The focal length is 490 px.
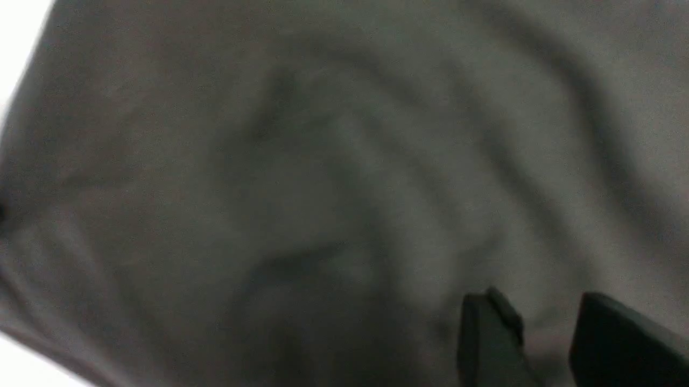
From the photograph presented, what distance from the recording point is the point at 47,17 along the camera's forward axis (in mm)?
243

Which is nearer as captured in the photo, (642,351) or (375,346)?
(642,351)

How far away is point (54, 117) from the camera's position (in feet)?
0.762

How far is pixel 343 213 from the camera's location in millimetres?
206

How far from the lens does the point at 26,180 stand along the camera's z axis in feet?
0.751

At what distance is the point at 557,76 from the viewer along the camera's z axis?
21.0cm

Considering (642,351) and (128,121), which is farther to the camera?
(128,121)

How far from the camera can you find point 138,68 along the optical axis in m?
0.233

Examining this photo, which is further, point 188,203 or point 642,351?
point 188,203

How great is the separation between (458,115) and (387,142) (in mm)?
33

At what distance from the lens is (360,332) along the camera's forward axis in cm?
20.1

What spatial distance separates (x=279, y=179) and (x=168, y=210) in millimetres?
52

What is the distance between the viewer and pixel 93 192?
0.224m

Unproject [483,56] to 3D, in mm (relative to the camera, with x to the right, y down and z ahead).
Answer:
(57, -64, 215)

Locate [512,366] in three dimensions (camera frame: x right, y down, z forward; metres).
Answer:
(0.026, 0.027, 0.081)

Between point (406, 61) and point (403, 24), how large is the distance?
17 millimetres

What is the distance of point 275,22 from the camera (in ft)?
0.748

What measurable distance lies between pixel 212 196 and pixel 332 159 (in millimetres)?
56

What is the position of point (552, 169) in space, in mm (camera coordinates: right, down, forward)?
(83, -14, 205)

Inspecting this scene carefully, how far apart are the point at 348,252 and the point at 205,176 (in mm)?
73

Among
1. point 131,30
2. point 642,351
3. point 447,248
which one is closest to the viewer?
point 642,351

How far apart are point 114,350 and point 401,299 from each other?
0.419ft

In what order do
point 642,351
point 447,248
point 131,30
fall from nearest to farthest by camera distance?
point 642,351 < point 447,248 < point 131,30
